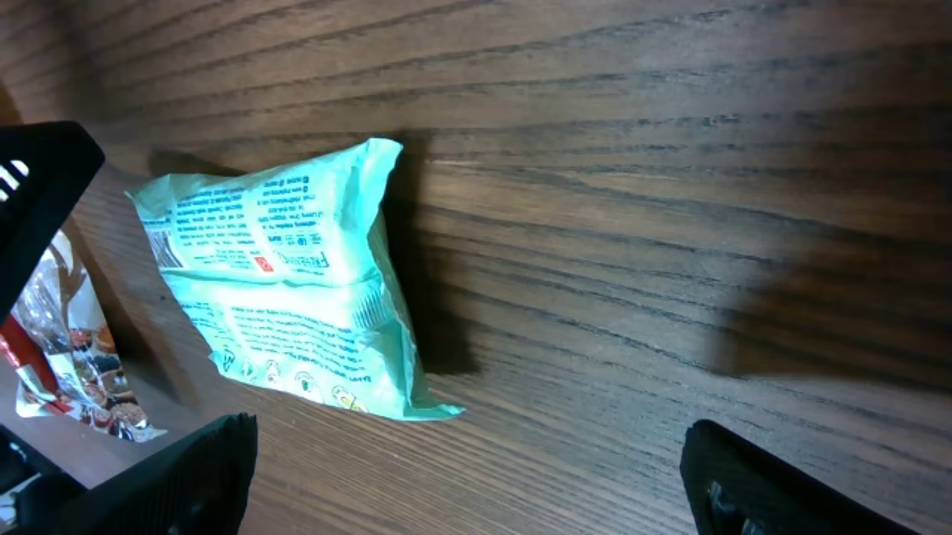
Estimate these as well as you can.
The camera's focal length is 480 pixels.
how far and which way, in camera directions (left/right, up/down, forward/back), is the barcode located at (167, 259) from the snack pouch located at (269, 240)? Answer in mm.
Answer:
52 to the left, 5 down, 40 forward
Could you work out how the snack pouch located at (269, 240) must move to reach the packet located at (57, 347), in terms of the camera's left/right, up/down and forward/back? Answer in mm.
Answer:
168 to the left, 50 down, 129 forward
